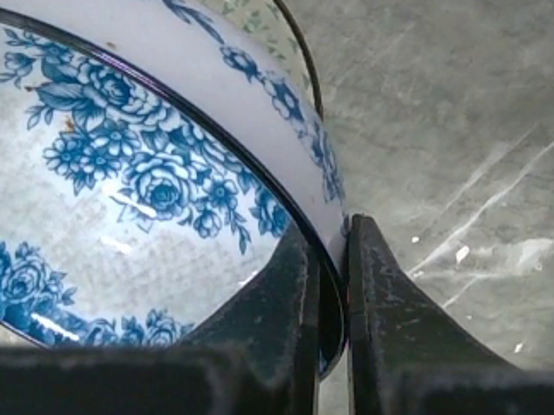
I need to know which is nearer the camera, the spot at <221, 81> or the spot at <282, 327>. Answer: The spot at <282, 327>, I think.
The spot at <518, 55> or the spot at <35, 110>, farther from camera? Answer: It would be the spot at <518, 55>.
how about the spot at <479, 43>, is it farther than 30 cm from the camera Answer: Nope
What's the 3D distance the spot at <518, 55> to the spot at <221, 81>? Answer: 16.4 cm
